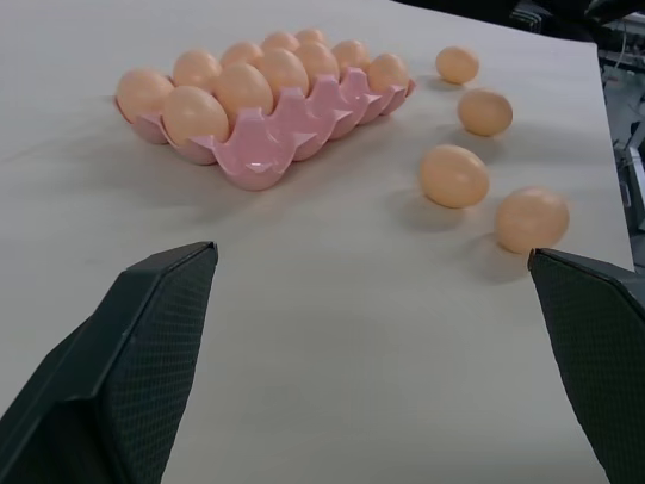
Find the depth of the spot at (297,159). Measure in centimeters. 31.9 cm
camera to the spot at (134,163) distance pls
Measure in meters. 0.310 m
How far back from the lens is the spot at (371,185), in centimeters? 31.3 cm
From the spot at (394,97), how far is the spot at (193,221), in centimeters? 21.2 cm
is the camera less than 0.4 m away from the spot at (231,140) yes
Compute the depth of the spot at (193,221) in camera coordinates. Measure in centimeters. 26.7 cm
